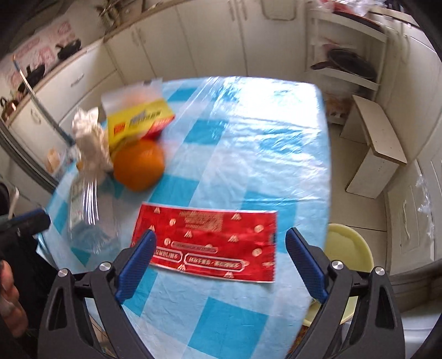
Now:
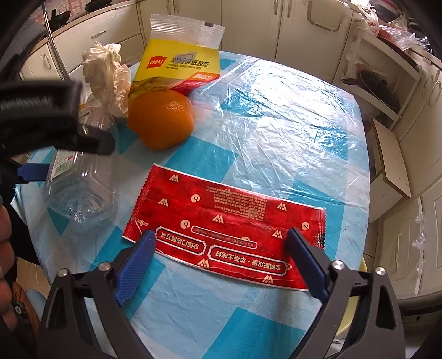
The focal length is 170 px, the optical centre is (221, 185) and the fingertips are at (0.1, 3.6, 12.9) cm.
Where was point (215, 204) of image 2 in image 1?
[186, 224]
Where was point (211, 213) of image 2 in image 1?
[183, 230]
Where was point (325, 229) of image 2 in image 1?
[276, 229]
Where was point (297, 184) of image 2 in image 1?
[249, 195]
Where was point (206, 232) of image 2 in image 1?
[181, 245]
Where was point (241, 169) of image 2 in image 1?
[202, 192]
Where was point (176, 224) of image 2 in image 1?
[161, 242]
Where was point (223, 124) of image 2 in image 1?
[187, 157]
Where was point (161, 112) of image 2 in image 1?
[136, 163]
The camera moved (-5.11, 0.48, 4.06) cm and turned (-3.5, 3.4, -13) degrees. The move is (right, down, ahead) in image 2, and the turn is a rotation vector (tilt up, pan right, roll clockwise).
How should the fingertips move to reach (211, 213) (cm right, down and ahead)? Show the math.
Same point in image 1: (183, 230)
Lens distortion: too large to triangulate
Depth ≈ 12.8 cm
Right of the camera = (x − centre x) × depth ÷ focal length = (211 − 221) × 12.8 ÷ 170 = -0.8 cm
Down from the camera = (y − centre y) × depth ÷ focal length = (213 − 185) × 12.8 ÷ 170 = 2.1 cm
From the fingertips = (right, down, depth) − fingertips = (-0.8, 2.1, 12.8) − (0.1, 3.6, 12.9) = (-0.9, -1.5, -0.1) cm
Would closing now pinch that exact spot? maybe
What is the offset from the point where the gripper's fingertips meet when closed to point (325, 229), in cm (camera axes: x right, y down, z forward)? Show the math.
Same point in image 1: (276, 229)
Lens distortion: too large to triangulate
Depth ≈ 11.9 cm
Right of the camera ≈ 8.6 cm
Down from the camera ≈ 3.6 cm
From the fingertips = (right, down, depth) − fingertips = (8.6, 3.6, 11.9) − (0.1, 3.6, 12.9) = (8.5, 0.0, -1.0) cm
Would closing now pinch that exact spot? no
